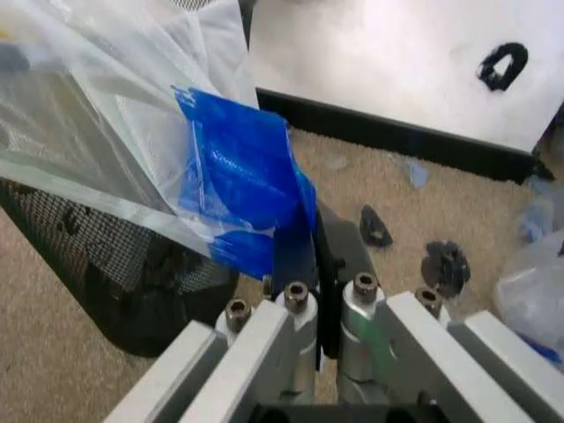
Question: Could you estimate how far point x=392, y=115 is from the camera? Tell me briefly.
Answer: Relative to the camera, point x=392, y=115 sits at a depth of 52.6 centimetres.

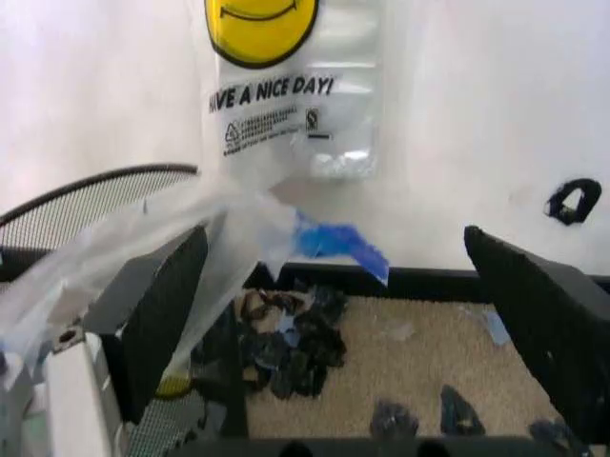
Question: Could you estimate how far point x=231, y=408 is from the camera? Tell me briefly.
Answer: Relative to the camera, point x=231, y=408 sits at a depth of 45.4 centimetres.

